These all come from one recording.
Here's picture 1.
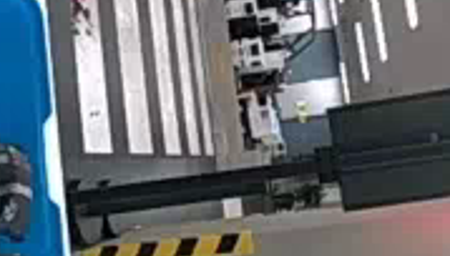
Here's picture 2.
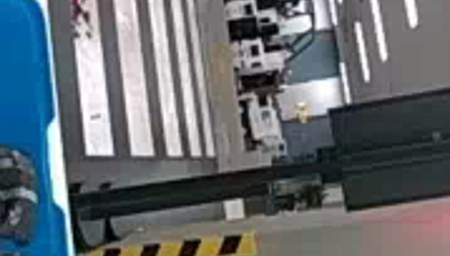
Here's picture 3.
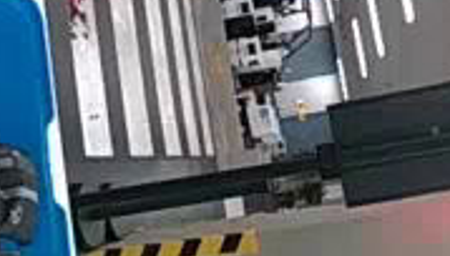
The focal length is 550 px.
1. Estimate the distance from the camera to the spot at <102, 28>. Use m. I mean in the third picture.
Its depth is about 3.28 meters.
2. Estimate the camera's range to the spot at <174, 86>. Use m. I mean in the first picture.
Around 5.03 meters.
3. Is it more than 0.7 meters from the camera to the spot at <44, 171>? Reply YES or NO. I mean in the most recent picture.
NO
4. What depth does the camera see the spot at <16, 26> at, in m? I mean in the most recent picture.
About 0.52 meters from the camera.
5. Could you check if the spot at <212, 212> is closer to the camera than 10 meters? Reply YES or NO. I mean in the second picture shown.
YES
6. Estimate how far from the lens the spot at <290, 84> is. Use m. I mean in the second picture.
Roughly 8.61 meters.
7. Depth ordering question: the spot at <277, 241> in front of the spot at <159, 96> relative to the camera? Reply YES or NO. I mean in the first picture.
YES
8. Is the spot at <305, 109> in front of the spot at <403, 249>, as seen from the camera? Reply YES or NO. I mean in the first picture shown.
NO
